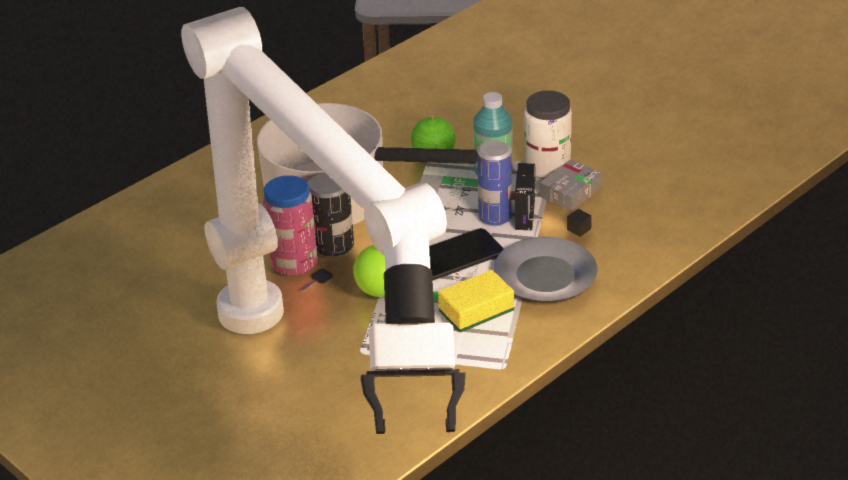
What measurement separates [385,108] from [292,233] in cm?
49.7

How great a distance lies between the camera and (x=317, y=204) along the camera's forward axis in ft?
7.919

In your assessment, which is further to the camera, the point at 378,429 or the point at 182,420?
the point at 182,420

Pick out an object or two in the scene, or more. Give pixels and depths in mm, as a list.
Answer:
- box [570, 185]: 2556 mm
- can [494, 183]: 2469 mm

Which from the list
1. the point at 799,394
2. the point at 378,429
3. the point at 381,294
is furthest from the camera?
the point at 799,394

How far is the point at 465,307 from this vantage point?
2.306m

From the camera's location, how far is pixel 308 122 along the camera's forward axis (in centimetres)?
203.1

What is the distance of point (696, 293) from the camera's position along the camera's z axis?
11.278 ft

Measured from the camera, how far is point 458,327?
231.8 cm

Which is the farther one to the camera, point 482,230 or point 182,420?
point 482,230

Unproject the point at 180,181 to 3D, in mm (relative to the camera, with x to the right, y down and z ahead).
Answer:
(-407, -98, 2655)

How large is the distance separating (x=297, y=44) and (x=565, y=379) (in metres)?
1.517

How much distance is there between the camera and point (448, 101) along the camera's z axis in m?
2.824

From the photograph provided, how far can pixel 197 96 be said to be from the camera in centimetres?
414.8

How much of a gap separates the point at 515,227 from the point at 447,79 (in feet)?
1.546

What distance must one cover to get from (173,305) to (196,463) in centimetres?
34.2

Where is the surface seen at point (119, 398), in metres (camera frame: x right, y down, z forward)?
(-0.428, 0.223, 2.236)

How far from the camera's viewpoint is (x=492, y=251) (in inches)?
96.84
